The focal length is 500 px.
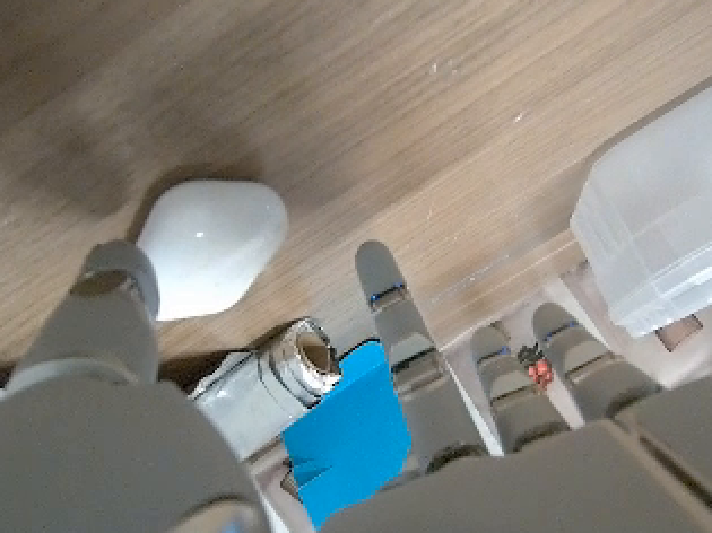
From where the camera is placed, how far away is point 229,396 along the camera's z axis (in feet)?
1.03

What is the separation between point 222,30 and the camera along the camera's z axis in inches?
4.80

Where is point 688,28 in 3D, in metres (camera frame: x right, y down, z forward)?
(0.148, -0.096, 0.229)

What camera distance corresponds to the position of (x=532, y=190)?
0.32 meters

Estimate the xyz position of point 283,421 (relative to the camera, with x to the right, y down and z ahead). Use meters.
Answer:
(-0.044, 0.090, 0.307)

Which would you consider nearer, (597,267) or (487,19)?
(487,19)

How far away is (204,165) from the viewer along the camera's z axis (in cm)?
15.7

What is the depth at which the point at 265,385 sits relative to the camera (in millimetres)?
301

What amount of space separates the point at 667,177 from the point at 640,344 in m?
0.40

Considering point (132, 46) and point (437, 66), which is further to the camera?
point (437, 66)

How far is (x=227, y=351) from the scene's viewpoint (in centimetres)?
30.0

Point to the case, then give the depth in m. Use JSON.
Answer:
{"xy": [209, 245], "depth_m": 0.159}

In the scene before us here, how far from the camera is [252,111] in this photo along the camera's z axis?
14.7cm

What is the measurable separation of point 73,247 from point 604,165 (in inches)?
11.31

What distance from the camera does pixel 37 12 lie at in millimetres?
101

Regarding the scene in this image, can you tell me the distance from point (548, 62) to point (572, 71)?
0.02m

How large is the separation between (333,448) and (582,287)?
380mm

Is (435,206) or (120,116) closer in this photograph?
(120,116)
